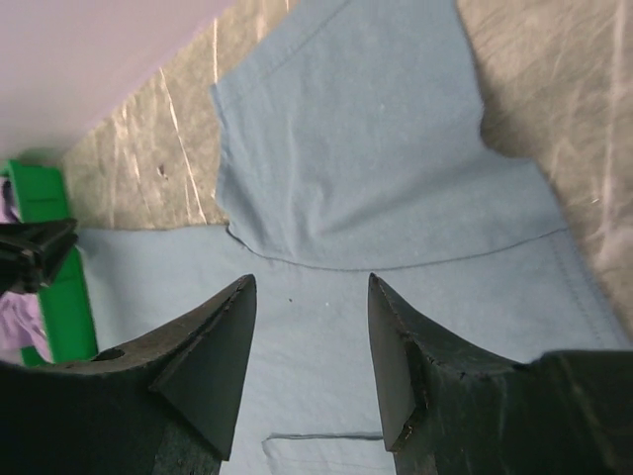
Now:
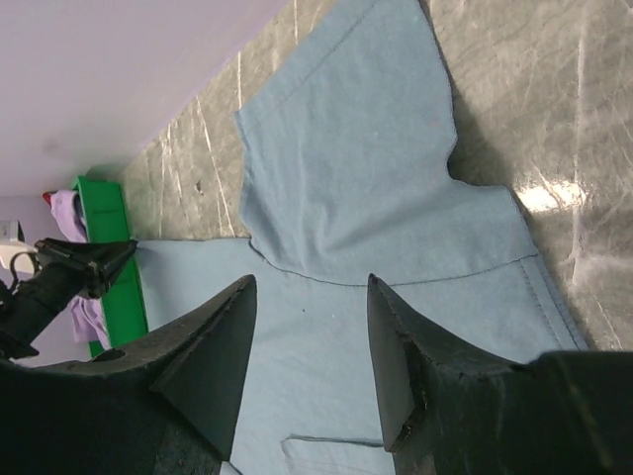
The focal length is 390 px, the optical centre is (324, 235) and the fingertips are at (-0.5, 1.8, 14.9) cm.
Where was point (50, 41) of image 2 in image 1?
out of view
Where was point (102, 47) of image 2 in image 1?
out of view
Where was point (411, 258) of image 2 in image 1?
[421, 238]
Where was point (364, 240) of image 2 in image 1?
[366, 221]
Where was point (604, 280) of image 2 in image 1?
out of view
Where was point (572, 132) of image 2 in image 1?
[607, 101]
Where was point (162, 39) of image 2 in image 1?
out of view
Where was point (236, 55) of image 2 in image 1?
[212, 23]
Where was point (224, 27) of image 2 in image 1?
out of view
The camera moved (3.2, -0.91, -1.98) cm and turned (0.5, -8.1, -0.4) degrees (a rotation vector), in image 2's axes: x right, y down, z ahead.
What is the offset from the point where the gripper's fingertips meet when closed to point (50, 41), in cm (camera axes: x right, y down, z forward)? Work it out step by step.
Match in image 1: out of view, so can't triangulate
Depth by eye ≈ 26.8 cm
Right of the camera ≈ -19.1 cm
Down from the camera ≈ -13.6 cm
From the fingertips = (right, down, depth) - fingertips = (-19.1, -13.6, 26.8) - (-0.5, 1.8, 14.9) = (-18.6, -15.4, 11.9) cm
Would closing now pinch that exact spot? no
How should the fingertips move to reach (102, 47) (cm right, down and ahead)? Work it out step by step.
Match in image 1: out of view, so can't triangulate
Depth by eye ≈ 28.7 cm
Right of the camera ≈ -16.6 cm
Down from the camera ≈ -14.1 cm
From the fingertips = (right, down, depth) - fingertips = (-16.6, -14.1, 28.7) - (-0.5, 1.8, 14.9) = (-16.1, -15.9, 13.8) cm
Would closing now pinch that exact spot? no
